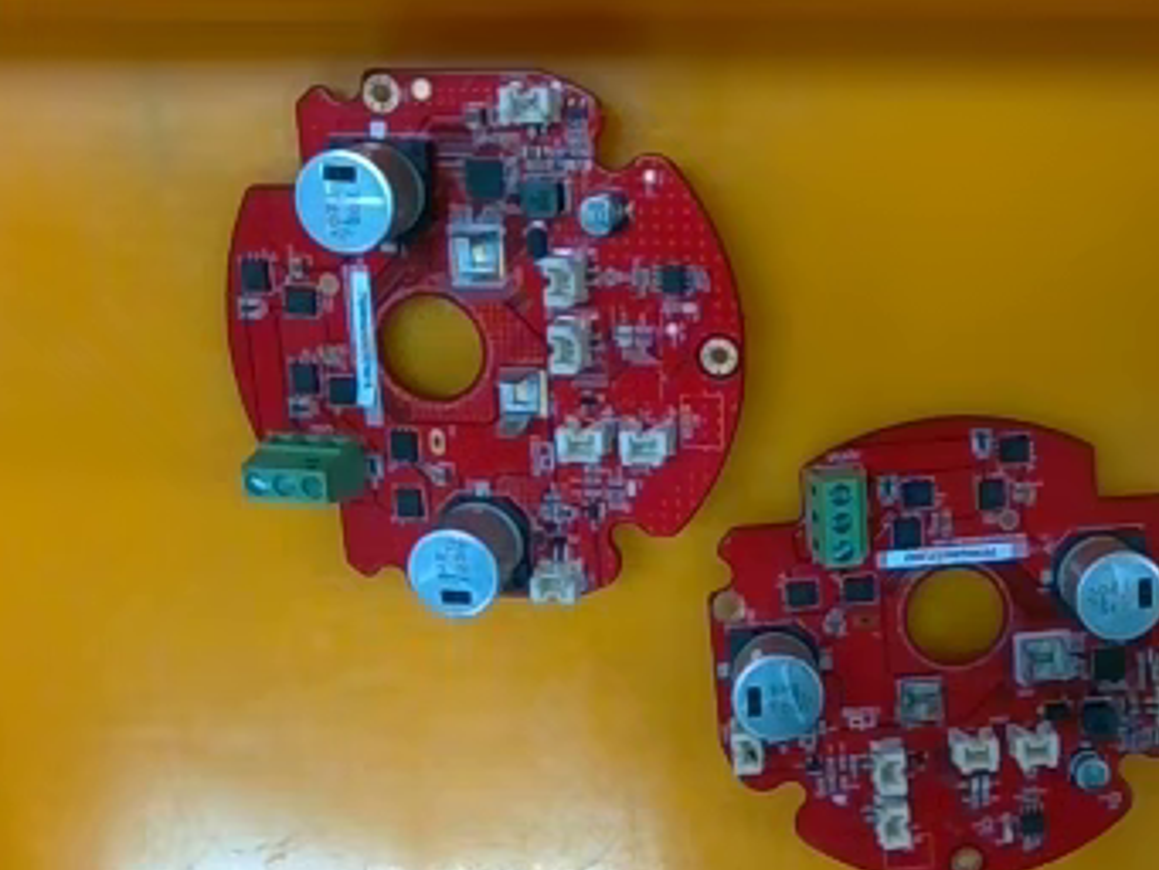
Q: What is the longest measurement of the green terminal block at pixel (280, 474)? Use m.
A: 0.020 m
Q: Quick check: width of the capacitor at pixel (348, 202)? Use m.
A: 0.019 m
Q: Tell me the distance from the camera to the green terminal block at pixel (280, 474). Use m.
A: 0.226 m
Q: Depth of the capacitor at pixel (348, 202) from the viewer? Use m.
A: 0.206 m
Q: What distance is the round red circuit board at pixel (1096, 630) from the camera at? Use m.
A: 0.234 m
